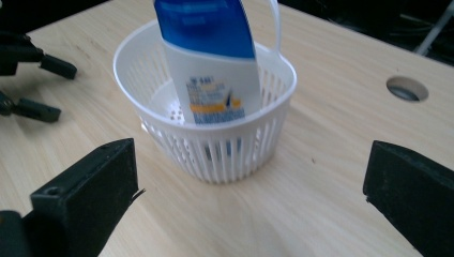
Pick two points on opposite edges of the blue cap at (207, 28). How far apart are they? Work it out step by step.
Real span ≈ 5.1 cm
Endpoints: (161, 28), (248, 28)
Span in the image = 248 − 161 = 87 px
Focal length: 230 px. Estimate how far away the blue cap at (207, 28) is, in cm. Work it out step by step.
Depth = focal length × real span / span in the image = 230 × 5.1 / 87 = 13.5 cm
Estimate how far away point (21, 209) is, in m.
0.23
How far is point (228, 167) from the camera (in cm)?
20.6
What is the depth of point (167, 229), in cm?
21.0
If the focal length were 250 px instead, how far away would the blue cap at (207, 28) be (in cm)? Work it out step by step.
Depth = focal length × real span / span in the image = 250 × 5.1 / 87 = 14.7 cm
